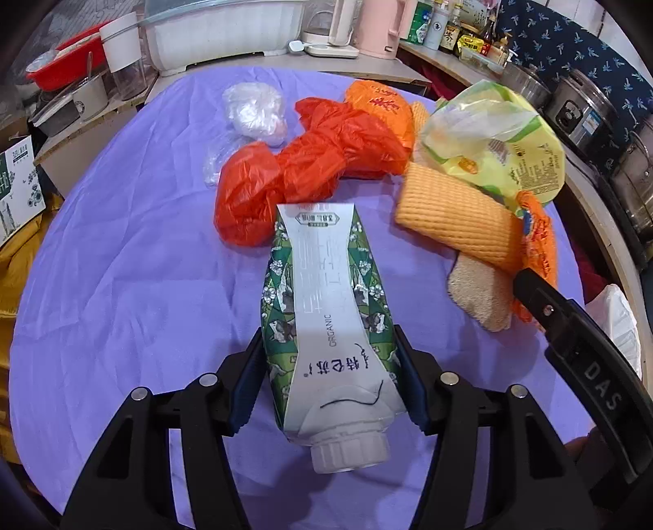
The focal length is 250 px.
Depth order question: does the red plastic bag seen at (302, 162) come after pixel (203, 174) going away from the camera? (yes/no)
Answer: no
Which is more close to camera, pixel (380, 216) or pixel (192, 314)? Reply in plain English.
Answer: Closer: pixel (192, 314)
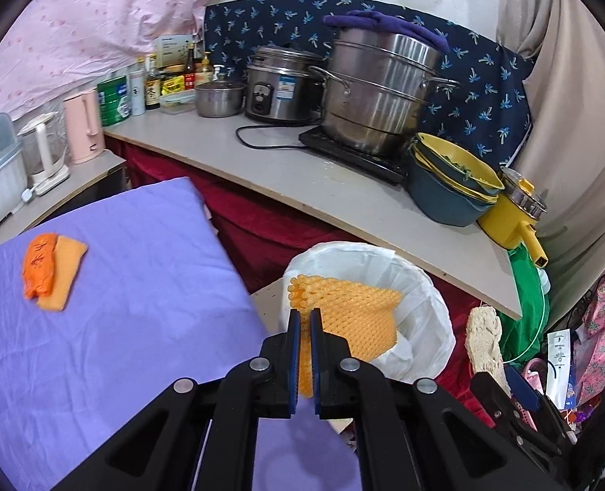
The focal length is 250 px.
Depth order question: does the white-lined trash bin seen at (429, 312) come after pixel (200, 82) going away from the camera? (yes/no)
Answer: no
Which is more close to camera, pixel (339, 164) or the purple cloth seen at (123, 312)? Reply in plain English.
Answer: Closer: the purple cloth seen at (123, 312)
